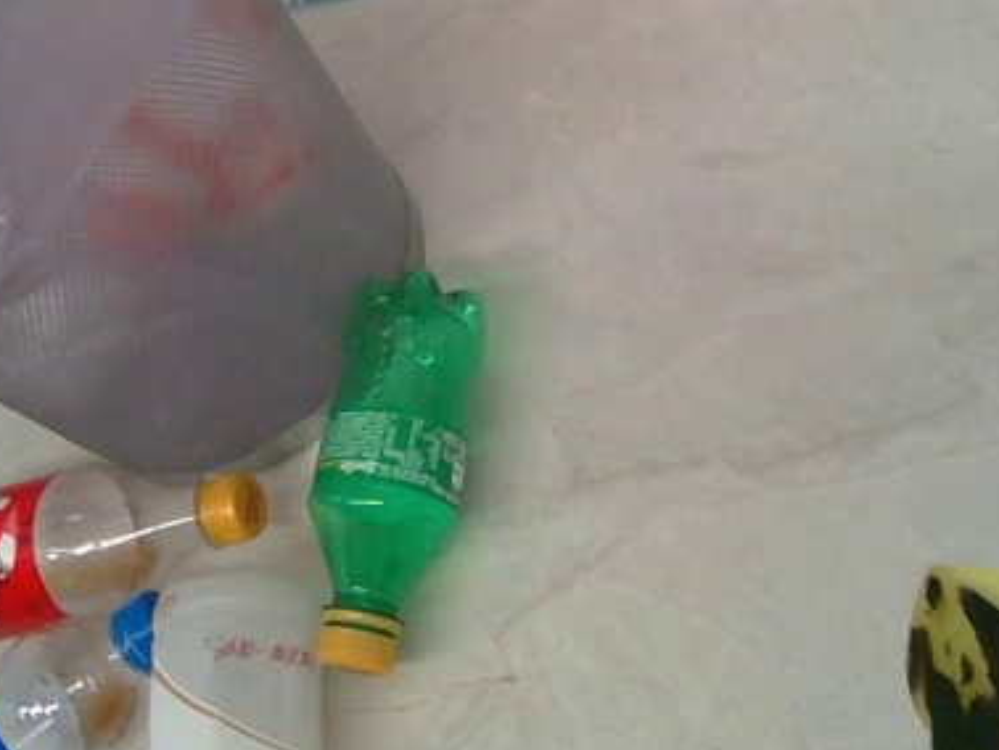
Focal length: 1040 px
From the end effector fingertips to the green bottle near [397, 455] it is 31.5 cm.
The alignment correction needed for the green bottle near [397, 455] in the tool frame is 0.9 cm left and 18.3 cm down.
